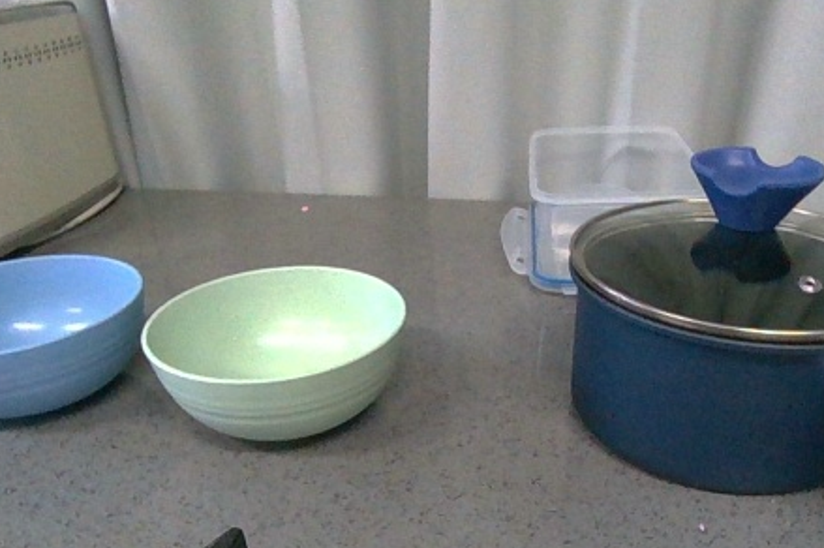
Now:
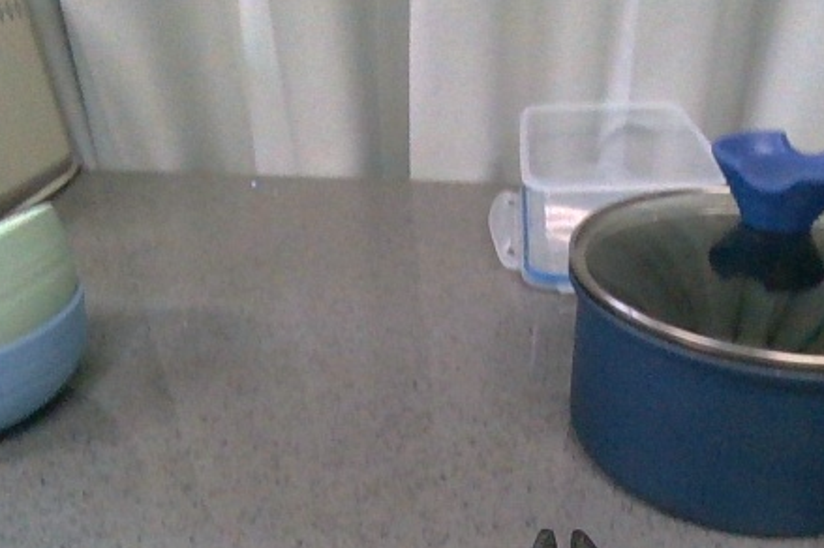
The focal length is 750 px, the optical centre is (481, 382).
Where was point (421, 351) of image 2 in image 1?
[439, 344]
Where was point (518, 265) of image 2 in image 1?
[527, 271]
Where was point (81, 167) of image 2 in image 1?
[126, 186]
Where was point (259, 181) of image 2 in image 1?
[290, 198]
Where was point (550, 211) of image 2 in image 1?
[556, 224]
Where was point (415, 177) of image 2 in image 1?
[433, 195]
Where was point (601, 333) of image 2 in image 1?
[596, 315]
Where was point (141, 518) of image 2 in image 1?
[200, 476]
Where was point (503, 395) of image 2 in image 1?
[513, 380]
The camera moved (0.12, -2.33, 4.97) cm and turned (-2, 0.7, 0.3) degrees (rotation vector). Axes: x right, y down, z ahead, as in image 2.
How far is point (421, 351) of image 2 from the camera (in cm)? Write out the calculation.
Match in image 1: (439, 344)
Lens distortion: small
Corrected for the turn = (439, 344) rotated by (2, -0.7, -0.3) degrees = (429, 318)
Disparity in y = 318 − 351 = -33 px
Pixels from centre = 318 − 382 = -64 px
Depth = (focal length × move down − pixels from centre × move ahead) / disparity = (750 × (-2.33) − (-64) × 4.97) / (-33) = (-1747.5 − (-318.08)) / (-33) = -1429.42 / (-33) = 43.3 cm
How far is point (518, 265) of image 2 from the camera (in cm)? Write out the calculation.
Match in image 1: (527, 271)
Lens distortion: small
Corrected for the turn = (527, 271) rotated by (2, -0.7, -0.3) degrees = (517, 244)
Disparity in y = 244 − 265 = -21 px
Pixels from centre = 244 − 382 = -138 px
Depth = (focal length × move down − pixels from centre × move ahead) / disparity = (750 × (-2.33) − (-138) × 4.97) / (-21) = (-1747.5 − (-685.86)) / (-21) = -1061.64 / (-21) = 50.6 cm
